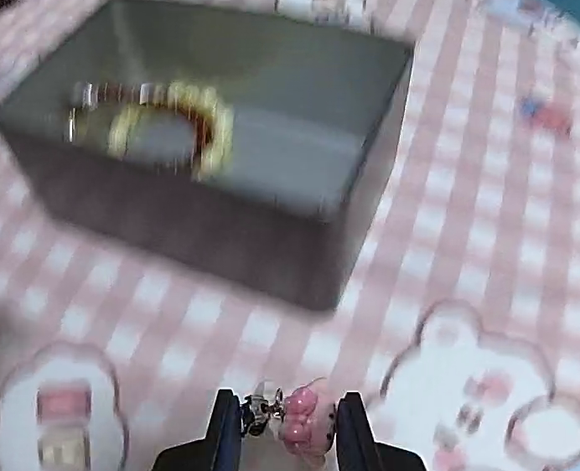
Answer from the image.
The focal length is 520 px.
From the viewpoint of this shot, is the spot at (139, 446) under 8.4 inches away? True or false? True
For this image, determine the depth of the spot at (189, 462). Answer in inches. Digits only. 3.5
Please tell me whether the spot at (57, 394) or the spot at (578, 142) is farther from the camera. spot at (578, 142)
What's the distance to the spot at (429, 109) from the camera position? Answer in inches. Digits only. 10.2
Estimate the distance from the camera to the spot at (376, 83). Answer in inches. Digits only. 8.3
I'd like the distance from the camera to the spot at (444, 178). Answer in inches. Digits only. 9.1
